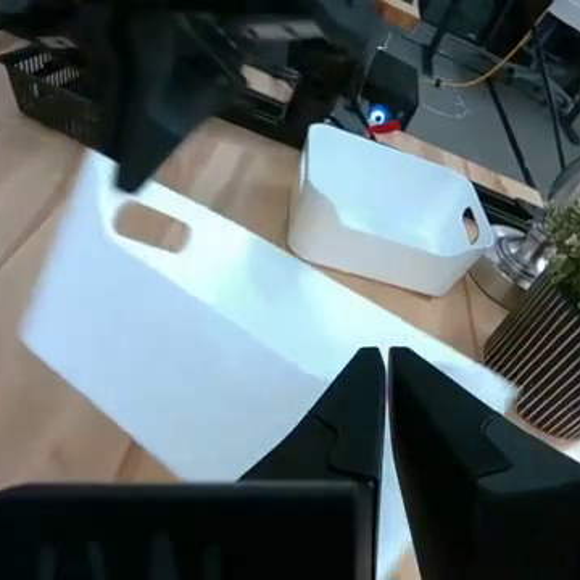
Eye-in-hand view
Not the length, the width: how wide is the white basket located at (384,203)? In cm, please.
19.7 cm
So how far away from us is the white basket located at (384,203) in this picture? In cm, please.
60.3 cm
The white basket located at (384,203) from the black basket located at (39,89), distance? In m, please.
0.355 m
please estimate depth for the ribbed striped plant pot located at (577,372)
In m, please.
0.420 m
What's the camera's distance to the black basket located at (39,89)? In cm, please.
47.0 cm
